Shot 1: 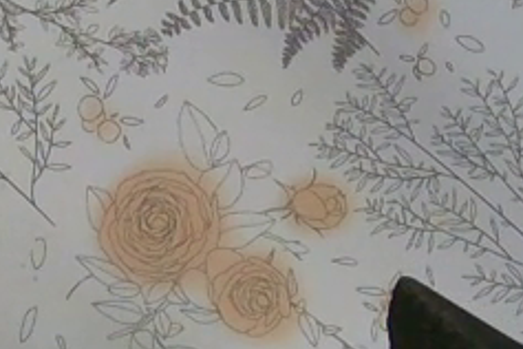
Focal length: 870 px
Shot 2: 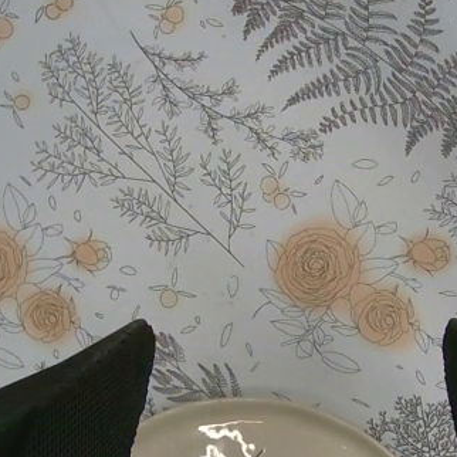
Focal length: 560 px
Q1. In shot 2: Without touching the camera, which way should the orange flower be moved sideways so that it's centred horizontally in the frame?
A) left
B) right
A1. A

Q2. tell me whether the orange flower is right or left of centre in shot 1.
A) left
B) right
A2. A

